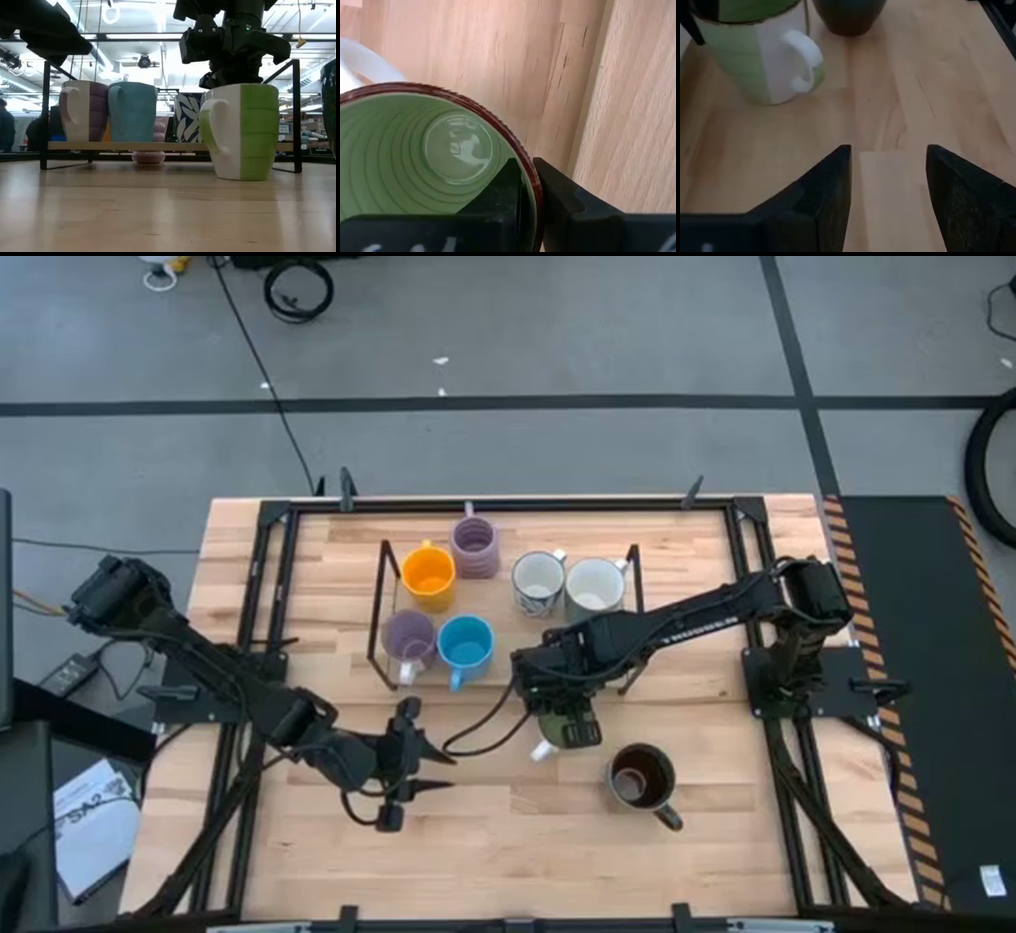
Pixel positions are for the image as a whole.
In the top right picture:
Q: Is the tool tip left of the green mug seen at (759, 29)? Answer yes or no.
A: No
Q: Tell me how much farther the gripper must advance to line up with the green mug seen at (759, 29). I need it in cm.
A: 12.0 centimeters
Q: What up/down adjustment of the end effector, in its own frame, centers it on the green mug seen at (759, 29)? I need it in cm.
A: Up: 3.7 centimeters
